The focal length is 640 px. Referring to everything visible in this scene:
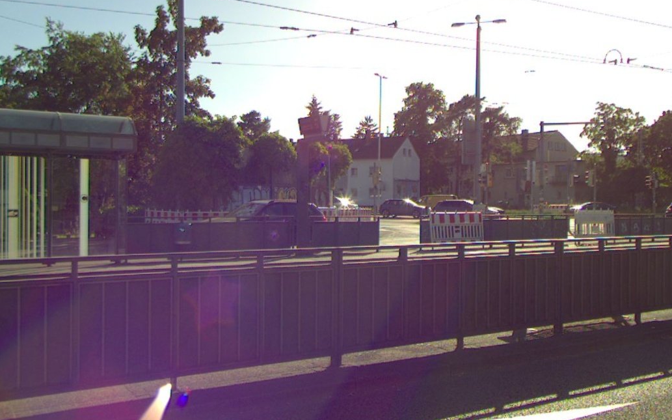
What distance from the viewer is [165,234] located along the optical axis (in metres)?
14.3

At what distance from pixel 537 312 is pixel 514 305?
38 centimetres

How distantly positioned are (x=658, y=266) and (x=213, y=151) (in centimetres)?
1875

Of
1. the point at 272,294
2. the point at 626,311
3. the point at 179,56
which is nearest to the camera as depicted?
the point at 272,294

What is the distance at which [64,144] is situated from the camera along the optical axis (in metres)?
13.0

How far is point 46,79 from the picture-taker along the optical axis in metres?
50.4

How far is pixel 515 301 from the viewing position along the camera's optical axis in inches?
260

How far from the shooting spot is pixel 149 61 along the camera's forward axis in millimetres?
27901

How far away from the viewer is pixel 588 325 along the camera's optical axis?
282 inches

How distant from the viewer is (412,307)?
583 centimetres

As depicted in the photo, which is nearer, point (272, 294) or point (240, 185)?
point (272, 294)

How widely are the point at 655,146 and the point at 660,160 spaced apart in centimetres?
187

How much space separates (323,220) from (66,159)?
42.3 metres

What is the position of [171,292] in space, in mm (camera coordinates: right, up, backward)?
(-1173, -559, -4486)

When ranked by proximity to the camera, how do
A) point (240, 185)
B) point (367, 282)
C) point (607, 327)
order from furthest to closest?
point (240, 185)
point (607, 327)
point (367, 282)

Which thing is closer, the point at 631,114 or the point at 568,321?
the point at 568,321

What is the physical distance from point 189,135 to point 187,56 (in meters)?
7.58

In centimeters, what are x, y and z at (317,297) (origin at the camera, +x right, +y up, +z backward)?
(-16, -68, -526)

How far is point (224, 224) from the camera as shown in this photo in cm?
1510

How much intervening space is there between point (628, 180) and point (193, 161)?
56751 millimetres

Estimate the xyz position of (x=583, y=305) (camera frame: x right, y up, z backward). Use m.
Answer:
(2.72, -1.01, -7.30)

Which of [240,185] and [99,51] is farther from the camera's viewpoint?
[99,51]

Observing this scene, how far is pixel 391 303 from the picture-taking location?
19.0 feet
